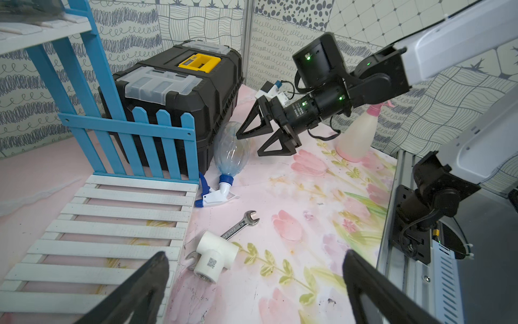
- how much distance between gripper fingers and the black toolbox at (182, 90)
1. 31 cm
2. 16 cm
- 1.
